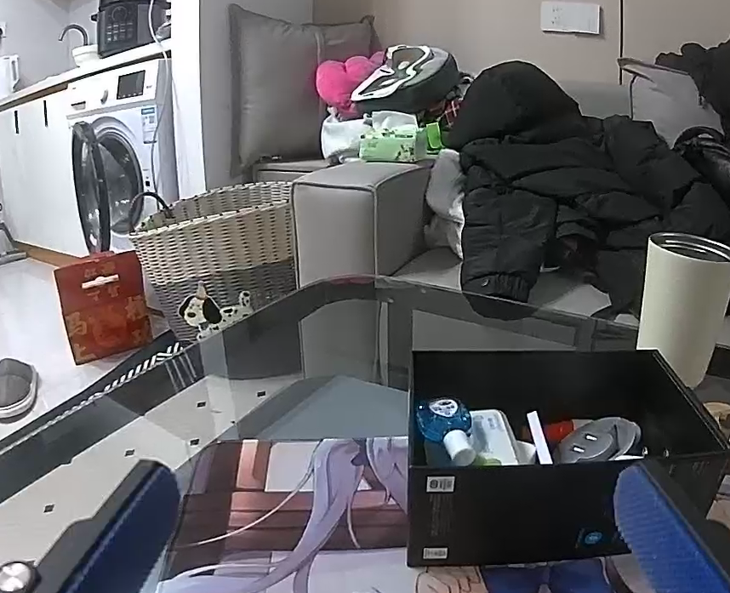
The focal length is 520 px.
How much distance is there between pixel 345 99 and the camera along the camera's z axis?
1.324 metres

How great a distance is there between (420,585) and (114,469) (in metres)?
0.236

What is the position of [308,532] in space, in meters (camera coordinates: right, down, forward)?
(-0.034, 0.136, 0.280)

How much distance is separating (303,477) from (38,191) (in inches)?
97.28

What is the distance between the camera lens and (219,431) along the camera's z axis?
1.269ft

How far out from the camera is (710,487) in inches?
8.80

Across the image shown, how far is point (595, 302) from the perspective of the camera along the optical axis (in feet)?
2.601

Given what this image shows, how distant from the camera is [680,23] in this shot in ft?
3.530

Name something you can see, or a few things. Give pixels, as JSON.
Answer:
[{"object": "glass table", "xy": [317, 326]}]

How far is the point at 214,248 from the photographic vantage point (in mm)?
1140

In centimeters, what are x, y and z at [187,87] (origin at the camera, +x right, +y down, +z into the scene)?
(-51.0, -59.4, 134.5)

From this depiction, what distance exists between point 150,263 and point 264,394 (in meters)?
0.885

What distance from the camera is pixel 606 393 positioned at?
330mm

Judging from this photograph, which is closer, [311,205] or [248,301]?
[311,205]

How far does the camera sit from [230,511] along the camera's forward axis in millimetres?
296

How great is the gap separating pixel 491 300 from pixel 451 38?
3.764 ft

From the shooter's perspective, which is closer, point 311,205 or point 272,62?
point 311,205
